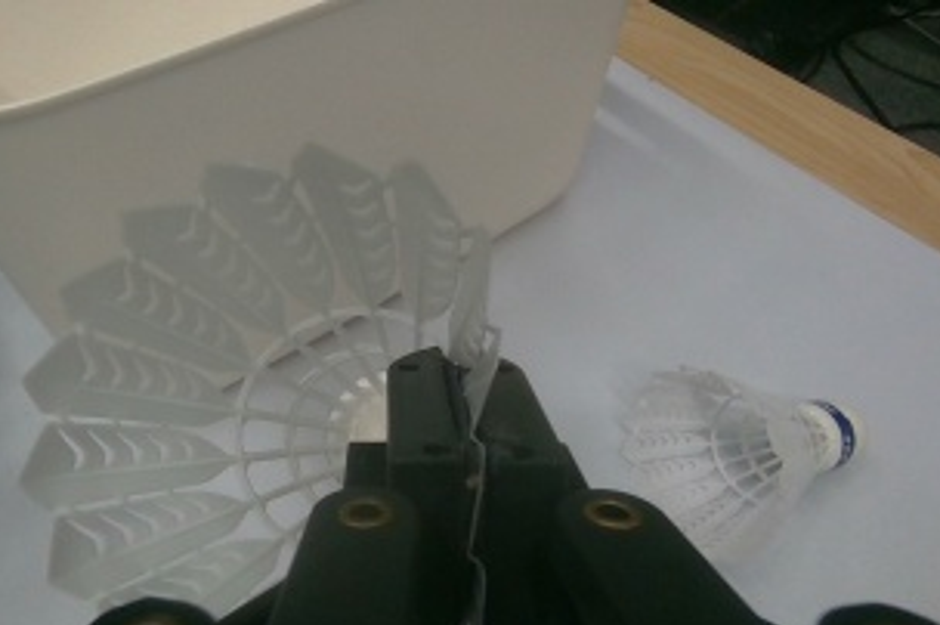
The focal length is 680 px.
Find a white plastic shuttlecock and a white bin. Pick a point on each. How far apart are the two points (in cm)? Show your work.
White plastic shuttlecock: pixel (728, 450), depth ≈ 25.0 cm
White bin: pixel (66, 106), depth ≈ 14.6 cm
Difference in the image plane ≈ 21.6 cm
Depth difference = 25.0 − 14.6 = 10.4 cm
Total distance = √(difference in the image plane² + depth difference²) = √(21.6² + 10.4²) = 24.0 cm
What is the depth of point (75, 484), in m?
0.14
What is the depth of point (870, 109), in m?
1.36
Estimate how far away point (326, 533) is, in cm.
6.9
